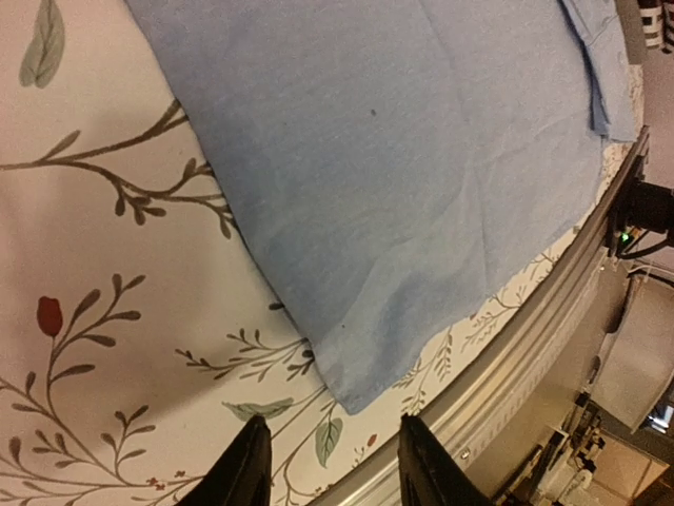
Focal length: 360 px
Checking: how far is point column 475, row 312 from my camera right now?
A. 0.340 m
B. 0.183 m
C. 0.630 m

B

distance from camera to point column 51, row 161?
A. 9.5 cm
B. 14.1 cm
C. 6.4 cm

C

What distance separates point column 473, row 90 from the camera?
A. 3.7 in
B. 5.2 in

B

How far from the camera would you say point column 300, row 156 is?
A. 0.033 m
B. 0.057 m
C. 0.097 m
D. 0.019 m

C

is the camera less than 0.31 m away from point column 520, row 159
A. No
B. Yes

B

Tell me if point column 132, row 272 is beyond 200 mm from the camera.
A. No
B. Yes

A

